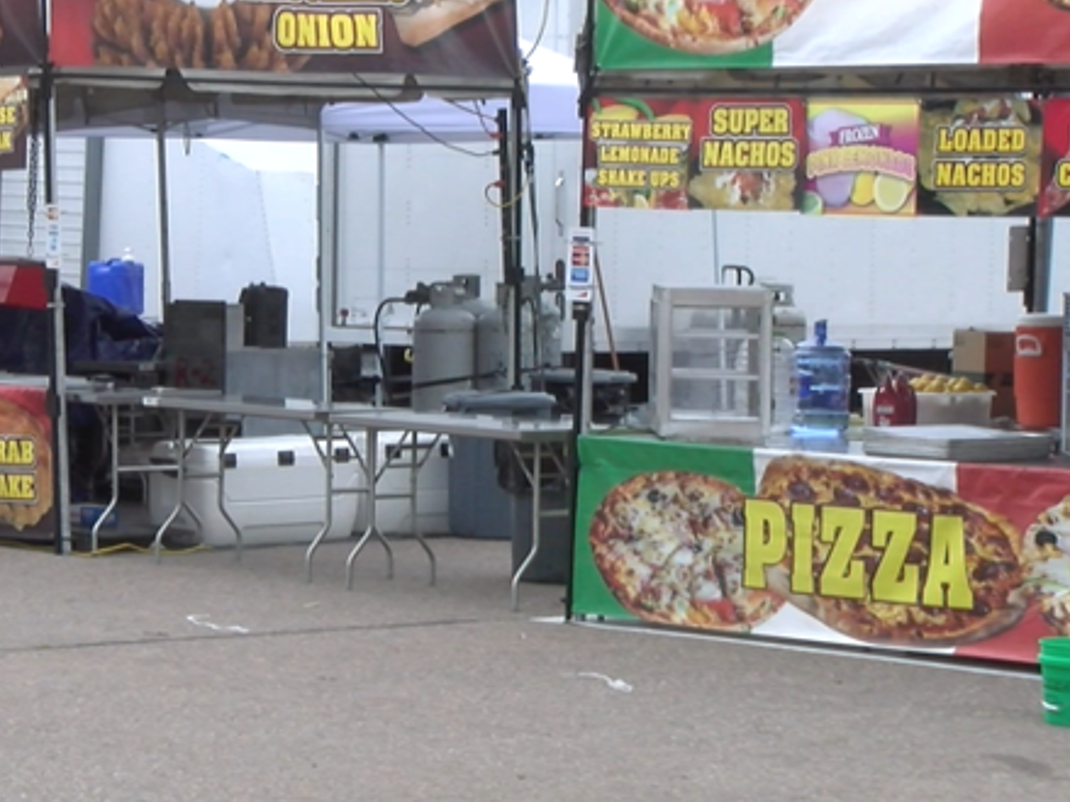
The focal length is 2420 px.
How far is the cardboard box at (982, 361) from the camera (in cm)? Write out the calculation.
Edge pixels: (950, 354), (1014, 354)
True size ≈ 33.0 cm
Apparent size = 1014 - 950 = 64 px
Depth = focal length · true size / apparent size = 2420 · 33.0 / 64 = 1247.8 cm
